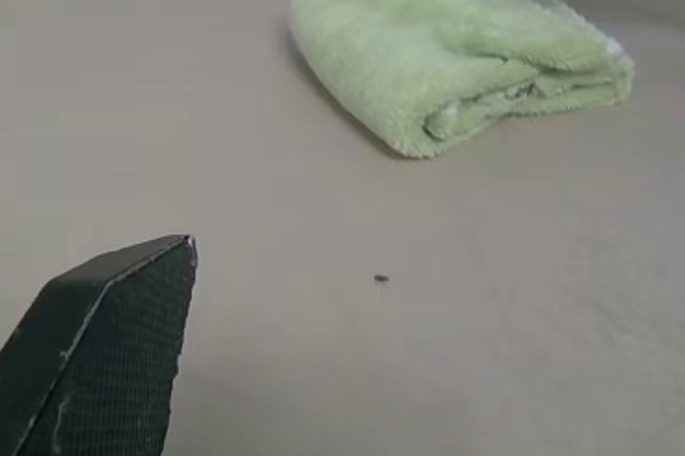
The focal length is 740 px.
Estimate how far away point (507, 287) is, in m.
0.291
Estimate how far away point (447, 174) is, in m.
0.348
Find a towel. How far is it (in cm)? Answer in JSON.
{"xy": [449, 62], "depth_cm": 34.6}
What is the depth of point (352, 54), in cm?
35.8
